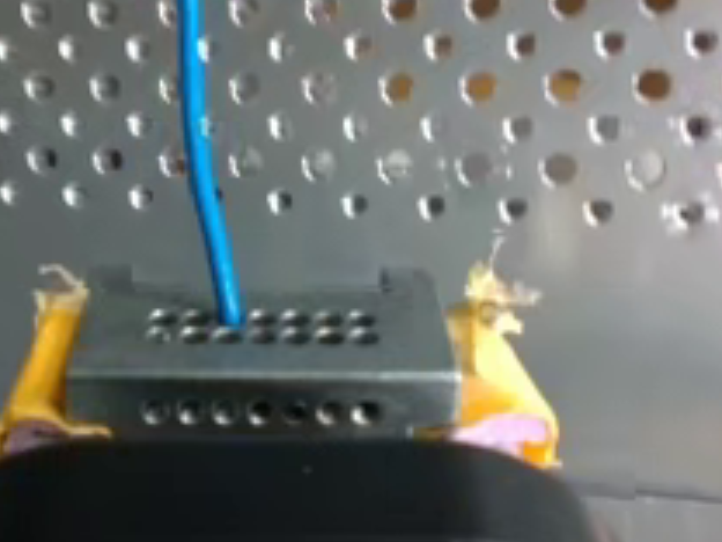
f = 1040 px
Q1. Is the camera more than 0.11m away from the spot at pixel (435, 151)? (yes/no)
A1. Yes.

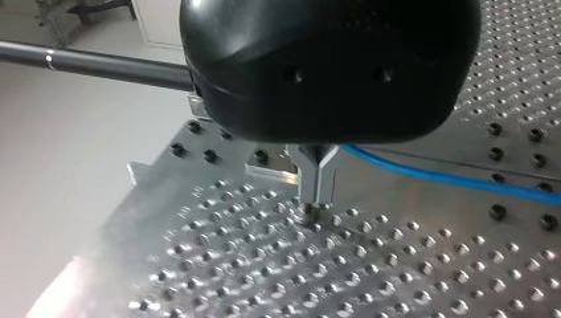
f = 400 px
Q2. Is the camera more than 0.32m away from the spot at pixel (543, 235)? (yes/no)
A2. No.

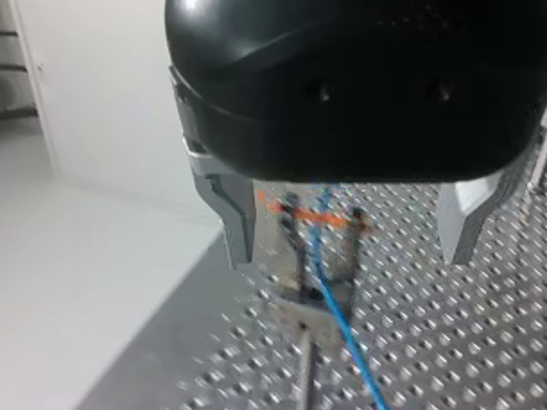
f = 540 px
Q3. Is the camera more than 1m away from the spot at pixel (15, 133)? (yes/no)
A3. Yes.

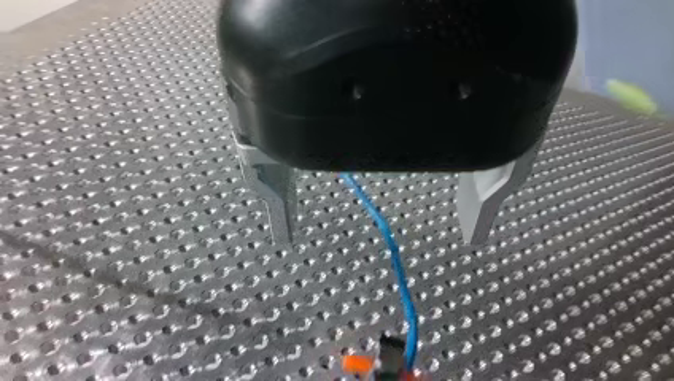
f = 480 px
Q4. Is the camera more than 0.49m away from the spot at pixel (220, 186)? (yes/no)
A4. No.

